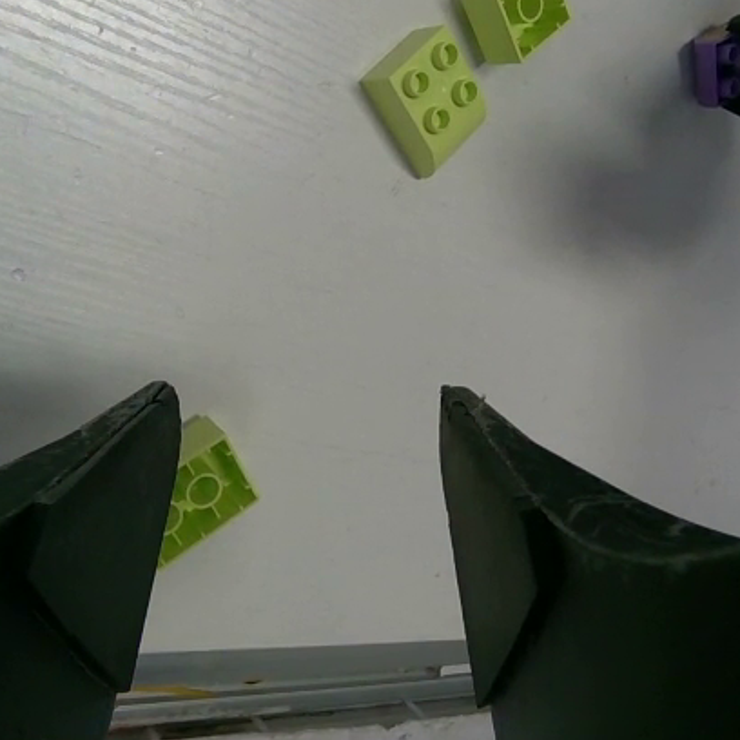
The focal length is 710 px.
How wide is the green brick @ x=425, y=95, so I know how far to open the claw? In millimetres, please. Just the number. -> 37
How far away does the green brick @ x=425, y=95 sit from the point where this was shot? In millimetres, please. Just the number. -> 254
